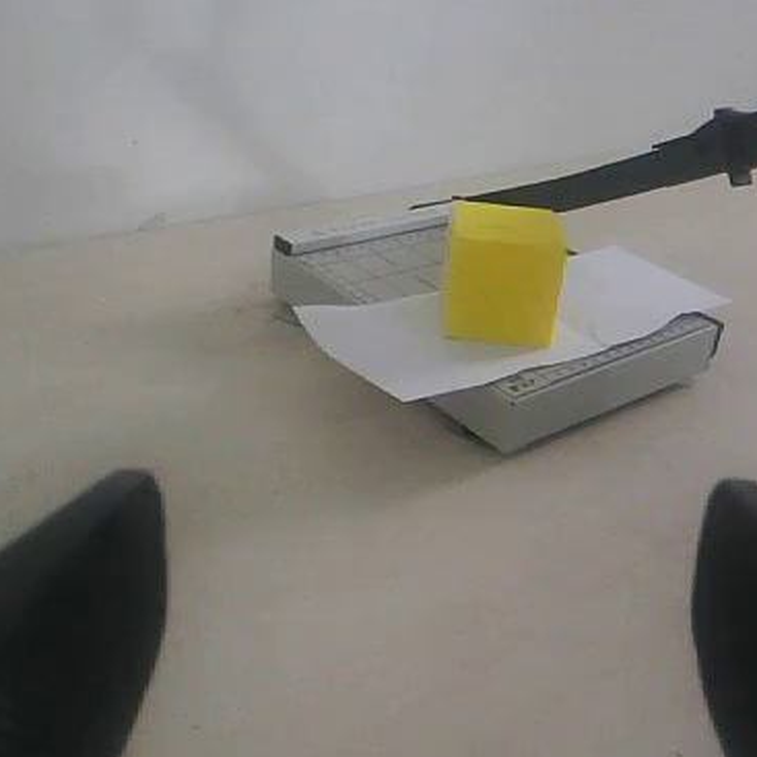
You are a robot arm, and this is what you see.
[request] Is my end effector aligned on the yellow cube located at [504, 248] inside 0.04 meters? Return JSON.
[reply] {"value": false}
[request] What is the projected distance from the fingertips to the yellow cube located at [504, 248] along the approach direction? Give it in metres. Return JSON.
[reply] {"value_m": 0.40}
